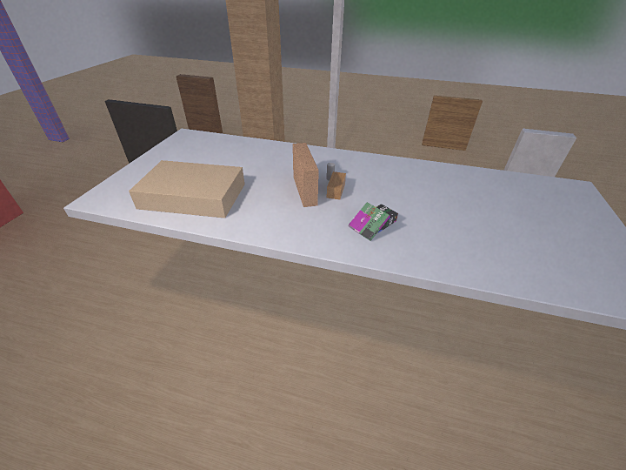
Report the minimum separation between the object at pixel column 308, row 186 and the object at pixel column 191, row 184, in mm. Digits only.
139
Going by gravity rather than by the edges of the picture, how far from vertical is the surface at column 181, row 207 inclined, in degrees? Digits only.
0
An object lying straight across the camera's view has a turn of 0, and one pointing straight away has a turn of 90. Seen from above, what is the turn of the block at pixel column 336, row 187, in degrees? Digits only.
76
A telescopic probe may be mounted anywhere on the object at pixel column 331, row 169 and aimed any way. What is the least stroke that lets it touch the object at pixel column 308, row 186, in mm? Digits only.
55
